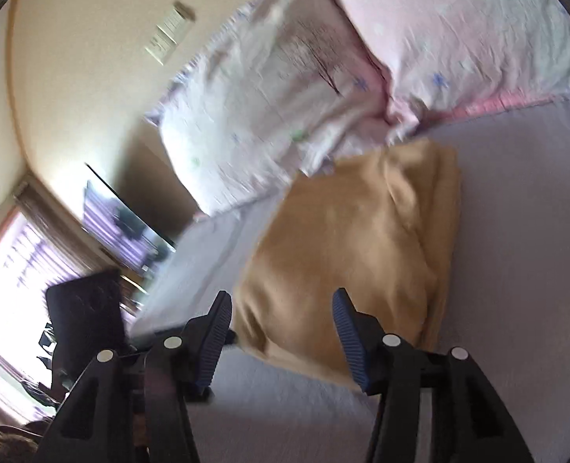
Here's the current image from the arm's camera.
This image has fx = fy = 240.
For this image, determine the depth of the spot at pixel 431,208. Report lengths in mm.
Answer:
165 millimetres
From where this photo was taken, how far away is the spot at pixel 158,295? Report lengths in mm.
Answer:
586 millimetres
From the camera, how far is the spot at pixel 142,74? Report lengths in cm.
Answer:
53.0 centimetres
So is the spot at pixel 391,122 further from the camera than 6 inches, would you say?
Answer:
yes
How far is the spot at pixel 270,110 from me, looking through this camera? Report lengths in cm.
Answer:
41.6 centimetres
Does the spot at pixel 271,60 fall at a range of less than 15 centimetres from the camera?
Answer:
no
